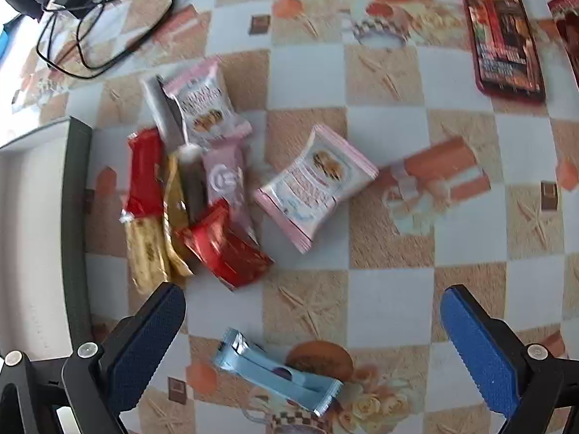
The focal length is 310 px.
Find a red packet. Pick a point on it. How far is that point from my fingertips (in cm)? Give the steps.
Where the fingertips would meet: at (312, 277), depth ≈ 12.9 cm
Red packet: at (228, 248), depth ≈ 20.0 cm
Ahead = object depth - fingertip depth = 20.0 - 12.9 = 7.1 cm
Right of the fingertips ≈ -5.6 cm
Down from the fingertips ≈ 0.1 cm
Distance = √(ahead² + right² + down²) = √(7.1² + (-5.6)² + 0.1²) = 9.0 cm
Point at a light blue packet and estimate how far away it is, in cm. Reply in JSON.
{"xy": [278, 372], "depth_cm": 20.1}
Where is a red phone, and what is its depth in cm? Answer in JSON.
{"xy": [504, 38], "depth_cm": 22.9}
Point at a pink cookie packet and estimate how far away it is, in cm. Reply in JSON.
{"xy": [316, 186], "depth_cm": 21.5}
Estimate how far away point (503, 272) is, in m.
0.207
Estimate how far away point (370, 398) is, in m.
0.201
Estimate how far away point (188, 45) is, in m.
0.270
